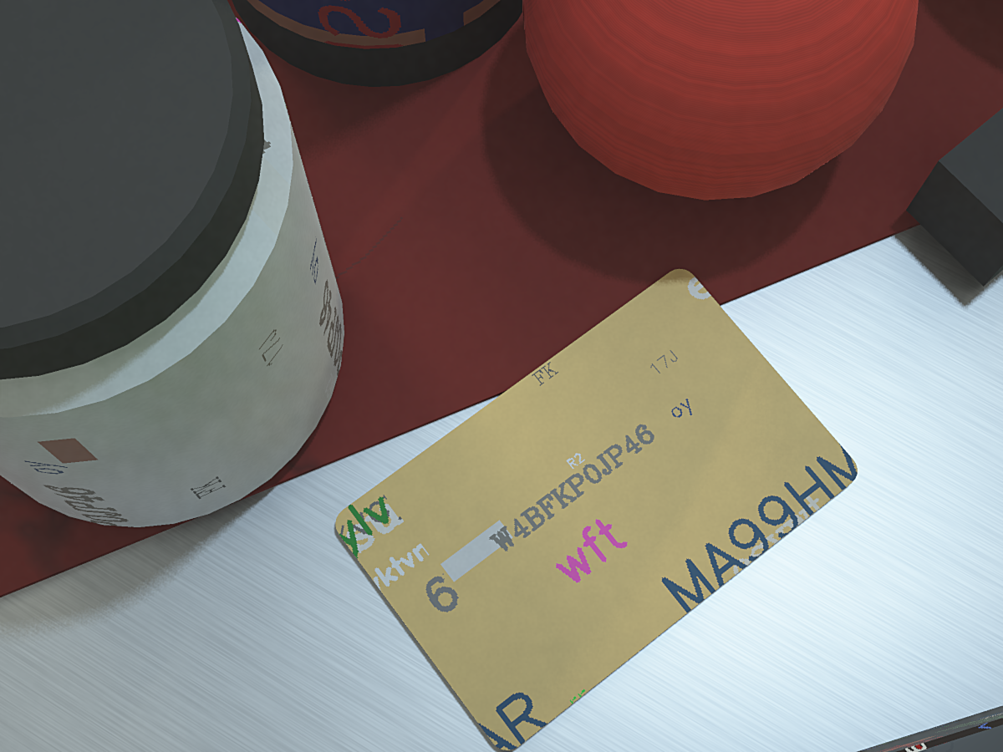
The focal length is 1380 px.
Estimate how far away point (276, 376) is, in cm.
22.2
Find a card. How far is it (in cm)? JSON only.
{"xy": [593, 505], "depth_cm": 26.0}
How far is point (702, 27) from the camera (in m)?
0.224
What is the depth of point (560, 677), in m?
0.250
